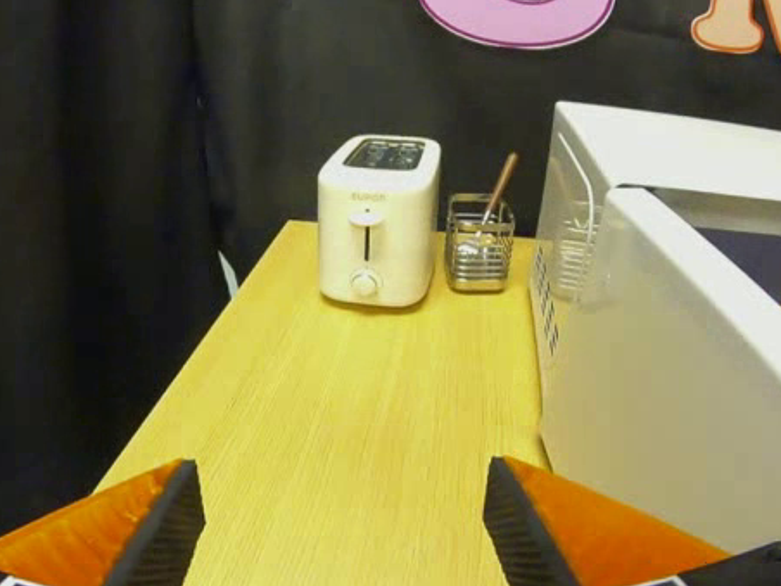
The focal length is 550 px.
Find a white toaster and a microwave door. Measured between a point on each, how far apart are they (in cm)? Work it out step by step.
White toaster: pixel (377, 244), depth ≈ 55.3 cm
Microwave door: pixel (745, 410), depth ≈ 16.5 cm
Difference across the image ≈ 14.1 cm
Depth difference = 55.3 - 16.5 = 38.8 cm
Straight-line distance = √(difference across the image² + depth difference²) = √(14.1² + 38.8²) = 41.3 cm
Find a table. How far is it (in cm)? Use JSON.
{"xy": [349, 426], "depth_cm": 42.3}
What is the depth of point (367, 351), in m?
0.52
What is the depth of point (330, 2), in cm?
69.1
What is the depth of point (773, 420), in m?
0.15
